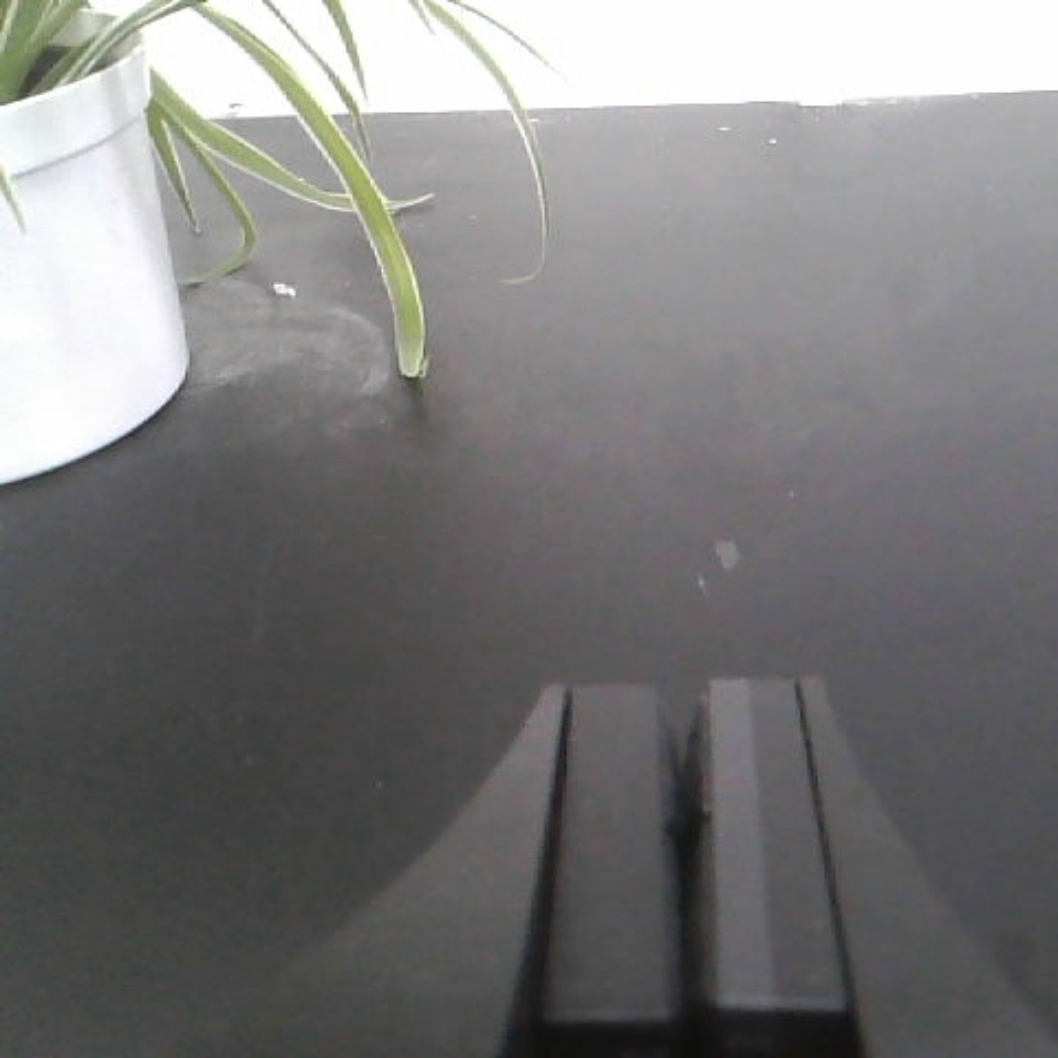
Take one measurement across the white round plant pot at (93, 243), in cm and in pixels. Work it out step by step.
Actual size ≈ 13.5 cm
Opposite edges: (93, 73), (93, 450)
Size in the image = 450 − 73 = 377 px
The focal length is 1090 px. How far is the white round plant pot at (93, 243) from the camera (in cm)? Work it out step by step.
Distance from the camera = focal length × actual size / size in the image = 1090 × 13.5 / 377 = 39.0 cm
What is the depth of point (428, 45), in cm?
72.8
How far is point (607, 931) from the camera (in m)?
0.084
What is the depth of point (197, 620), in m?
0.334
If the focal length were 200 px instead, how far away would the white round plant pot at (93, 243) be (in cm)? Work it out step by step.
Distance from the camera = focal length × actual size / size in the image = 200 × 13.5 / 377 = 7.2 cm
